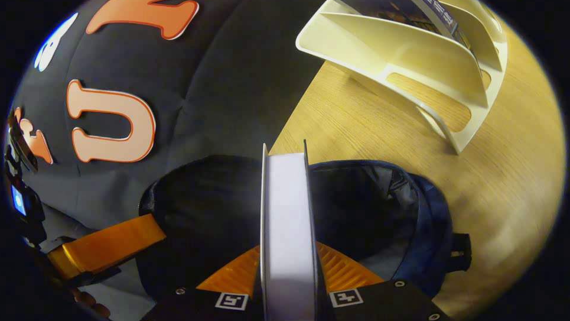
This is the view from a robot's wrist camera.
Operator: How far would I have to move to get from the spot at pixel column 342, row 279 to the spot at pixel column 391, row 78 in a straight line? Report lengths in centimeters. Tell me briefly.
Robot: Estimated: 36.8cm.
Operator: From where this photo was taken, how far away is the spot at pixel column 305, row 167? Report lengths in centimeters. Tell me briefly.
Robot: Roughly 13.9cm.
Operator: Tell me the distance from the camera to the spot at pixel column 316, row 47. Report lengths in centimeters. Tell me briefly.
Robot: The depth is 25.3cm.
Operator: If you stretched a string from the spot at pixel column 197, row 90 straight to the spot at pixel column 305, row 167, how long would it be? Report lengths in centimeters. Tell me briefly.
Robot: Straight line: 42.0cm.
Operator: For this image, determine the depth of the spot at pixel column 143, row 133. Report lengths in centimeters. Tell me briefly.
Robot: Looks like 43.6cm.
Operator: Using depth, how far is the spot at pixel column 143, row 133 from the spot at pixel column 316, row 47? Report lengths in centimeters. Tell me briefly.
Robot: approx 51.2cm
